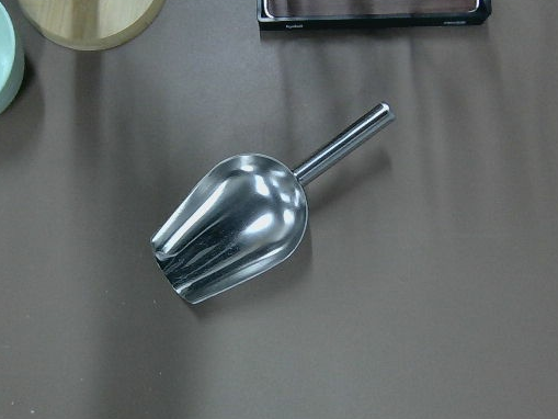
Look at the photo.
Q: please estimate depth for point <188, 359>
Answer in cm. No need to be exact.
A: 44
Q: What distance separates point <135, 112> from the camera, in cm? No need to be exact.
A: 48
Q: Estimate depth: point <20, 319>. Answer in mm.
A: 451
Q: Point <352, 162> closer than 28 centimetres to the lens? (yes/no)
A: No
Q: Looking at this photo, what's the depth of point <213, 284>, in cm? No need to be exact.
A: 43
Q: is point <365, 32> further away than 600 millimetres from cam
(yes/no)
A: No
